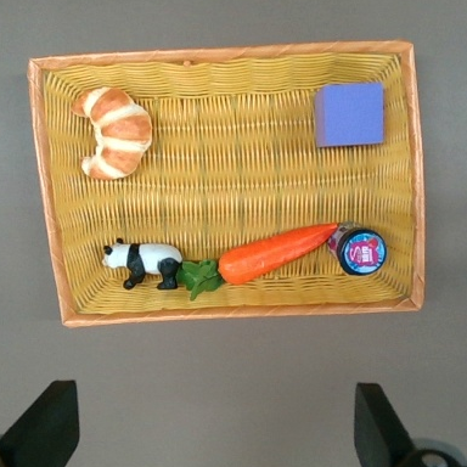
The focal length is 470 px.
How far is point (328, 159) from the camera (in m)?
0.55
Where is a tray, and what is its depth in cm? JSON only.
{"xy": [232, 173], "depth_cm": 54.7}
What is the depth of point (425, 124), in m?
0.55
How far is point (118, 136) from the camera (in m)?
0.49
